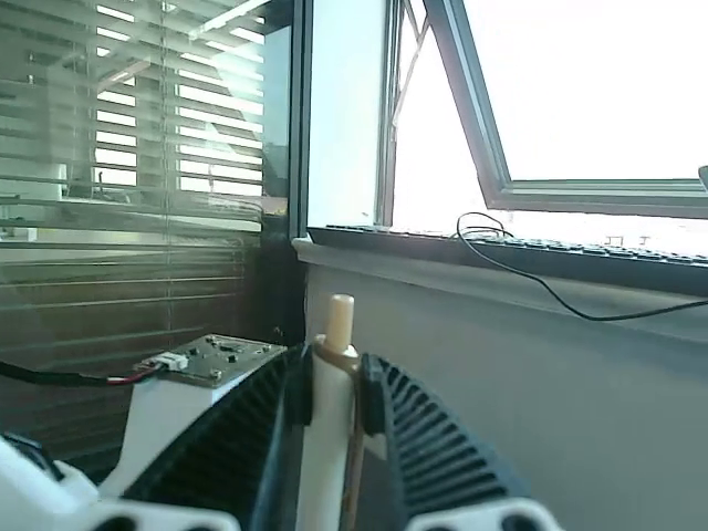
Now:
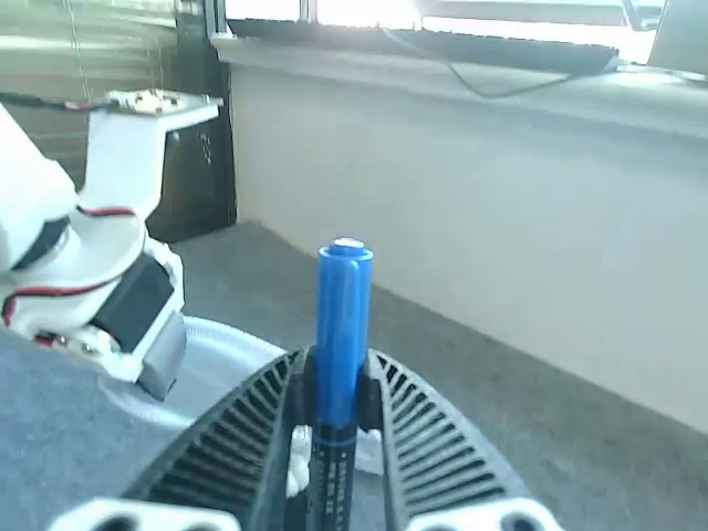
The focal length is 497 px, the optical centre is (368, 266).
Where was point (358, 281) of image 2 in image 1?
moved
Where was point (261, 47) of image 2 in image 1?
[340, 250]
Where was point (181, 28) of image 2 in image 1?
[266, 231]
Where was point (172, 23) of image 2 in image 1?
[257, 228]
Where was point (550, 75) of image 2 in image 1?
[669, 302]
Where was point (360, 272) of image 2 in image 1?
moved
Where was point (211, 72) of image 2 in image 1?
[291, 270]
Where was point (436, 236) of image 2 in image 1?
[535, 466]
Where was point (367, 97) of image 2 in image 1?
[448, 304]
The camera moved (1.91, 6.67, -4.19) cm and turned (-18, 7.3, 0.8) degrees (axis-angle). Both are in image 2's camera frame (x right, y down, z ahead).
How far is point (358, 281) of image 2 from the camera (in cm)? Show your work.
Same point in image 1: it moved, so can't triangulate
Depth by eye ≈ 11.8 cm
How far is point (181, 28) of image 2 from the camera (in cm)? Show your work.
Same point in image 1: (266, 231)
Lens distortion: small
Without the rotation = (266, 231) rotated by (18, -7.3, -0.8) degrees = (185, 62)
Shift in y = 62 - 28 = 34 px
Pixels from centre = 62 - 266 = -204 px
Depth = (focal length · move down - pixels from centre · move ahead) / shift = (497 · 6.67 - (-204) · (-4.19)) / 34 = (3314.99 - 854.76) / 34 = 2460.23 / 34 = 72.4 cm
